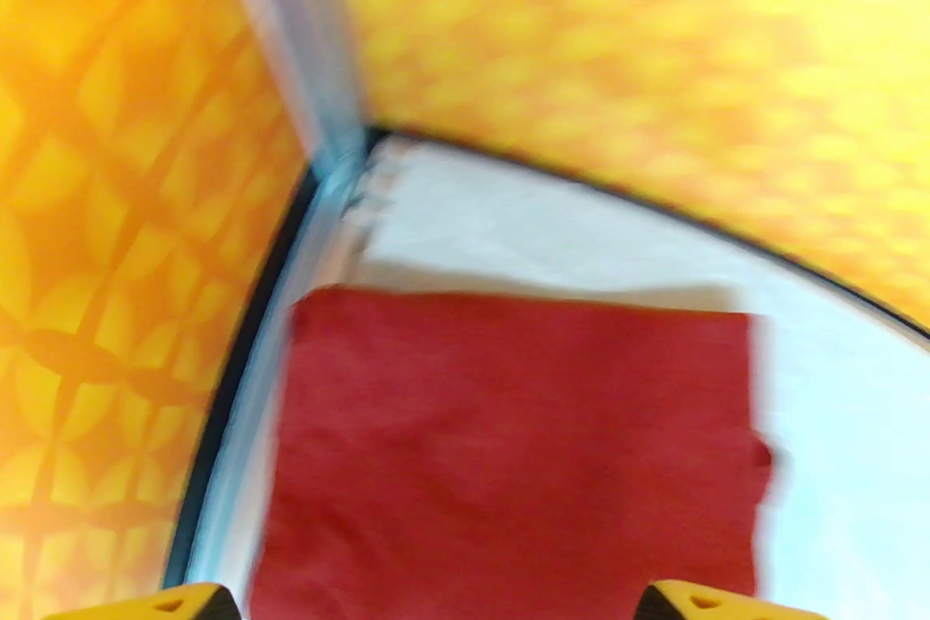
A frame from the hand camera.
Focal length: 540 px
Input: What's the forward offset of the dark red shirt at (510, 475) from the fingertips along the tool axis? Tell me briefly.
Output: Around 5.8 inches to go.
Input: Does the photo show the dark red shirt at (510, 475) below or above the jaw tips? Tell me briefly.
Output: The dark red shirt at (510, 475) appears above the jaw tips in the photo.
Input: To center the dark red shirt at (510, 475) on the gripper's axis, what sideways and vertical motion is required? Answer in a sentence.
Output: It's 2.3 inches to the right and 4.1 inches down.
